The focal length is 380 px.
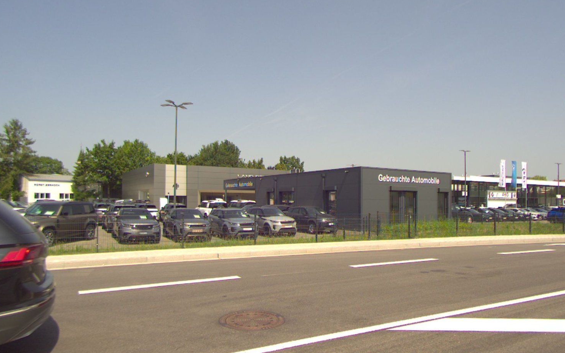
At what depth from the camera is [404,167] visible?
27485 mm

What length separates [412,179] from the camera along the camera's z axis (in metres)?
27.9

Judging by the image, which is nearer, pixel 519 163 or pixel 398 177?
pixel 398 177

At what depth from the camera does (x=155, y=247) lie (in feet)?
12.4

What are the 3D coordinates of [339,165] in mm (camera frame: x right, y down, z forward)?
(3978, -694, 26484)

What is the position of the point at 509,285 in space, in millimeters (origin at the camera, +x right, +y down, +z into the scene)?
(4034, 1863, 6804)

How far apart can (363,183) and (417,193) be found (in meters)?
5.55

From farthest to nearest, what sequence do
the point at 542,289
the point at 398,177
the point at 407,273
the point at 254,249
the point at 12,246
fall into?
the point at 398,177 → the point at 254,249 → the point at 407,273 → the point at 542,289 → the point at 12,246

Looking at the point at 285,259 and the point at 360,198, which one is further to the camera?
the point at 360,198

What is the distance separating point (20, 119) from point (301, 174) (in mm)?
74613

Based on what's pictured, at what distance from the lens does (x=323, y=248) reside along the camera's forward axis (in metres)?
12.6

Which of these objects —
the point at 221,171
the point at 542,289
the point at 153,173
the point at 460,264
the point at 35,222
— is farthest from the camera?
the point at 221,171

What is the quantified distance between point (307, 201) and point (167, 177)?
88.7ft

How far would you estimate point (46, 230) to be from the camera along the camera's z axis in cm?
320

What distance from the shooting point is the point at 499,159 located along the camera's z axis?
5383cm

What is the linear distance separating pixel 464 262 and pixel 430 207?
20.8 m

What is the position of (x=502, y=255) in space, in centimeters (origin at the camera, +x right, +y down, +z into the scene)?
(605, 211, 1057)

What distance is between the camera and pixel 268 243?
1261 cm

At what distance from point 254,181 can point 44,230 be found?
3369 cm

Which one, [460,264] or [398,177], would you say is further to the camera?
[398,177]

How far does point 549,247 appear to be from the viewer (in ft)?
43.7

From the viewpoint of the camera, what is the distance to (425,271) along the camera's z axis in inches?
319

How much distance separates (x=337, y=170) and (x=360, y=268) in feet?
62.1
